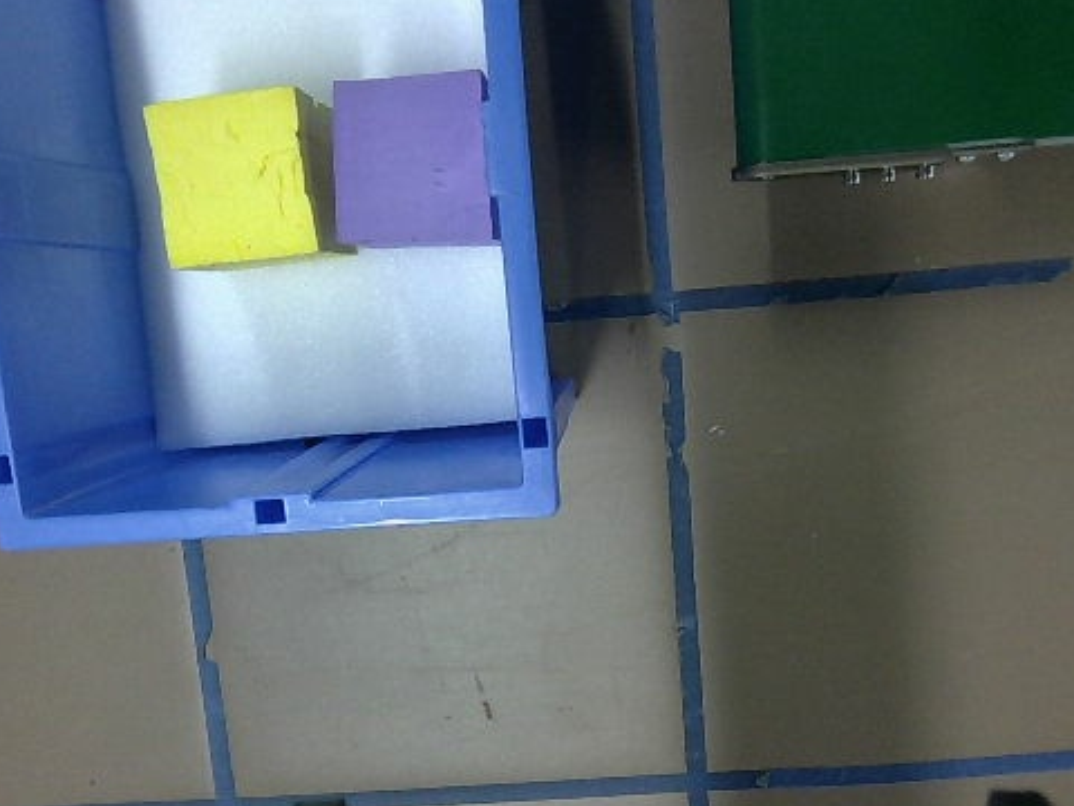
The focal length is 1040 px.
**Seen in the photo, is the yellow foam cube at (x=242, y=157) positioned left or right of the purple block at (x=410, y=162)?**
left

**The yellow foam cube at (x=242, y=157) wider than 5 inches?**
nope

